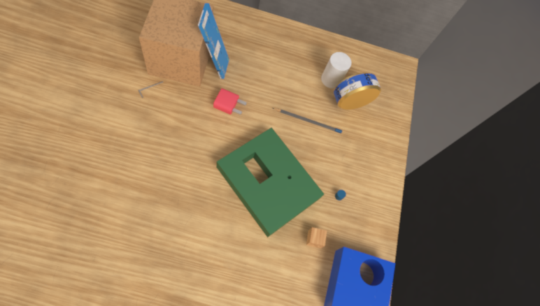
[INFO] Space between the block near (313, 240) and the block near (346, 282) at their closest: 26 mm
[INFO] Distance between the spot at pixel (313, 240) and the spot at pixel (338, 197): 95 mm
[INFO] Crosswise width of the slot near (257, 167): 28 mm
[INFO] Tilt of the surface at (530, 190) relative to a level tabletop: 90°
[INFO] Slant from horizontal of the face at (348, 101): 90°
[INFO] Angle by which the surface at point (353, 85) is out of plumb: 57°
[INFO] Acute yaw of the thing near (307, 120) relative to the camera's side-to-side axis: 17°
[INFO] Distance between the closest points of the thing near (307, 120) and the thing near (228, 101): 50 mm
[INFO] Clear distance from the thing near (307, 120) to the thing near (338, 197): 118 mm
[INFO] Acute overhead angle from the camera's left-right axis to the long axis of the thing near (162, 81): 30°
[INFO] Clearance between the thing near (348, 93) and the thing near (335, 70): 20 mm
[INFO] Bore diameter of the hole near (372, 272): 41 mm
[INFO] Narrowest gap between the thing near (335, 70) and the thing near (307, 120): 86 mm
